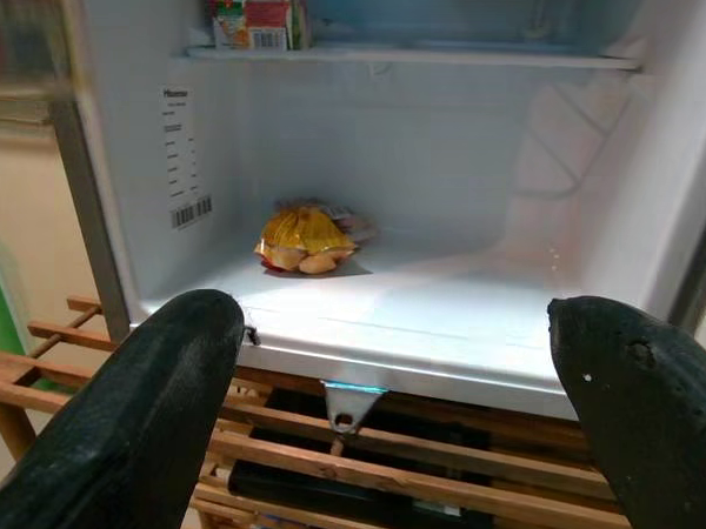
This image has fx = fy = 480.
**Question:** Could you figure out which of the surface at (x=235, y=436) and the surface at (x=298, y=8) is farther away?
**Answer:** the surface at (x=298, y=8)

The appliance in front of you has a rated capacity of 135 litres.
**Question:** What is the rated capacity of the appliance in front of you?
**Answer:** 135 litres

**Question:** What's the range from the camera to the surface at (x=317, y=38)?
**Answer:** 18.0 inches

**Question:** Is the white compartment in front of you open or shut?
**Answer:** Open

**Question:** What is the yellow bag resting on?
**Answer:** The white floor of a fridge

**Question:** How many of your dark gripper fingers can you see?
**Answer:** Two

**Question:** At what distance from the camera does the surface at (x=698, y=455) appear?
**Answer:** 2.4 inches

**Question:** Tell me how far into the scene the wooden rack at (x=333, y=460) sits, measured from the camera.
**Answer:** 12.3 inches

